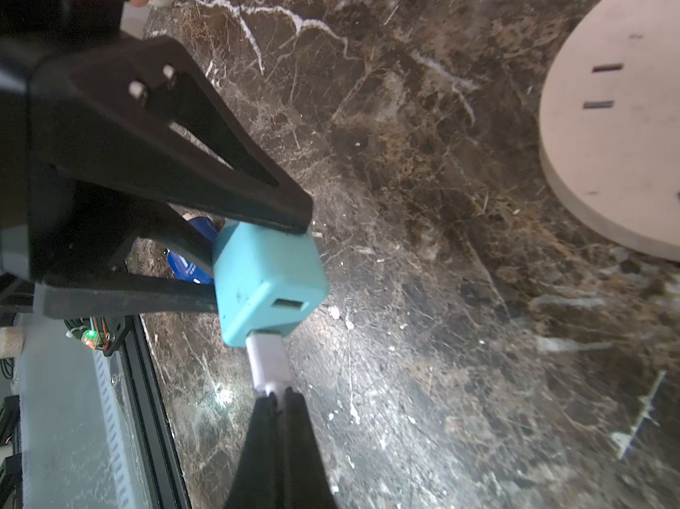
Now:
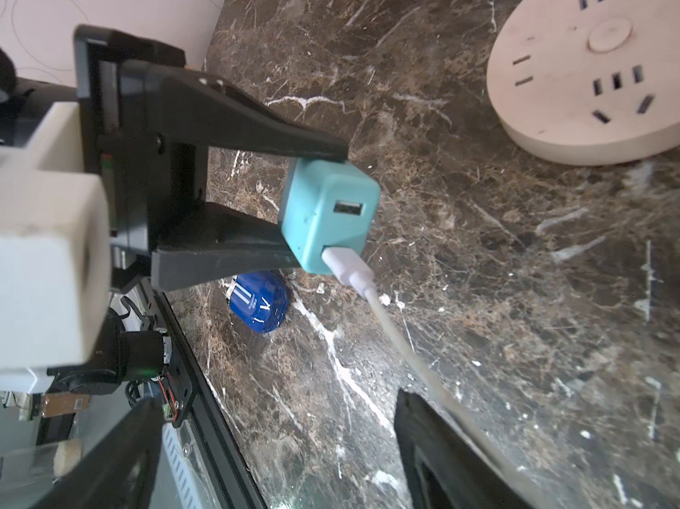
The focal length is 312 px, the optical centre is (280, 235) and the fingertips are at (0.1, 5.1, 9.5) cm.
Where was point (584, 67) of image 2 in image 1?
out of view
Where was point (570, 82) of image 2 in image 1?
[666, 132]
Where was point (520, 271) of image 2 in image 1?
[493, 343]
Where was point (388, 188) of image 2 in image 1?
[371, 181]
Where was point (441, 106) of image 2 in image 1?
[468, 92]
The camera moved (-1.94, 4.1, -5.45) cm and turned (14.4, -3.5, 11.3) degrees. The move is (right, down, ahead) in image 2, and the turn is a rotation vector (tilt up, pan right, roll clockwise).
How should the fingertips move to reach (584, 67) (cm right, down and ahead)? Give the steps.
Same point in image 1: out of view, so can't triangulate
Depth ≈ 15.3 cm
Right of the camera ≈ 15.0 cm
Down from the camera ≈ -7.7 cm
Offset = (right, down, depth) - fingertips = (15.0, -7.7, 15.3) - (0.1, 5.1, 9.5) = (14.9, -12.8, 5.8) cm
Between the fingers? no
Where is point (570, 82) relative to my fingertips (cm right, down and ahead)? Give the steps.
Same point in image 1: (666, 132)
Lens distortion: small
Corrected for the turn = (666, 132) rotated by (-14.4, 3.5, -11.3) degrees = (663, 135)
Shift in x = 663 - 570 = 93 px
Pixels from centre = 663 - 280 = 383 px
Depth = (focal length · move right - pixels from centre · move ahead) / shift = (312 · (-1.94) - 383 · (-5.45)) / 93 = (-605.28 - (-2087.35)) / 93 = 1482.07 / 93 = 15.9 cm
Right of the camera ≈ 14.8 cm
Down from the camera ≈ -7.3 cm
Offset = (right, down, depth) - fingertips = (14.8, -7.3, 15.9) - (0.1, 5.1, 9.5) = (14.7, -12.4, 6.4) cm
Between the fingers? no
